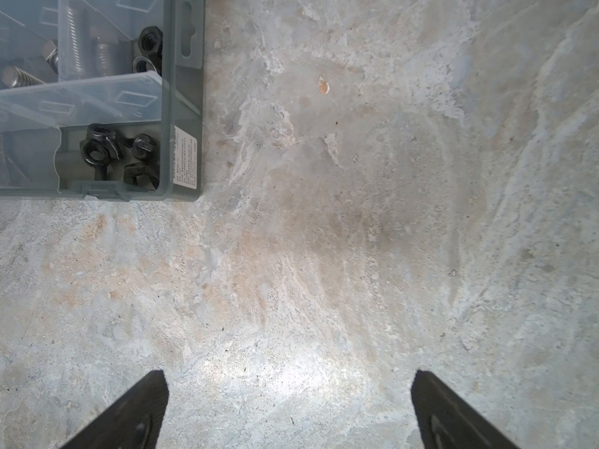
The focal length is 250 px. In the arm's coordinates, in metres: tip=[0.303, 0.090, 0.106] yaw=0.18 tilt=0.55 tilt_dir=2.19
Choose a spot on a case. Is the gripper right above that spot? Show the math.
Case: at (186, 97)
Going straight down, the gripper lands at: (317, 317)
Offset right in the picture ≈ -0.084 m
Offset up in the picture ≈ 0.145 m
Picture right, in the arm's axes = (cos(yaw), sin(yaw)) = (cos(0.18), sin(0.18)) = (0.984, 0.179)
Picture up, in the arm's axes = (-sin(yaw), cos(yaw)) = (-0.179, 0.984)
Move = offset right × picture right + offset up × picture up = -0.084 × (0.984, 0.179) + 0.145 × (-0.179, 0.984) = (-0.109, 0.128) m
Target = tip + move = (0.303, 0.090) + (-0.109, 0.128) = (0.194, 0.218) m
Distance to move = √((-0.109)² + 0.128²) = 0.168 m
Lined up (within 0.02 m)? 0.168 ≥ 0.02, so no
